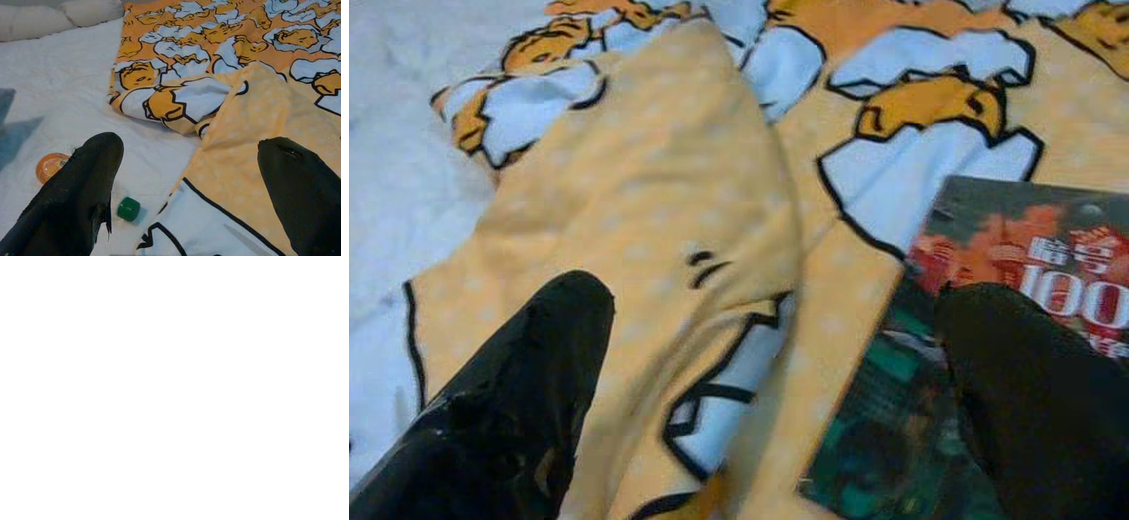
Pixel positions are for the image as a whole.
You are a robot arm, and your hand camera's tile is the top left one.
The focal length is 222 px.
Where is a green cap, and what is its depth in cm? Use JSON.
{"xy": [129, 208], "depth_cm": 29.5}
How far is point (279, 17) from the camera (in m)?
0.764
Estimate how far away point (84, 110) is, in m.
0.534
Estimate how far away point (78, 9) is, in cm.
102.4
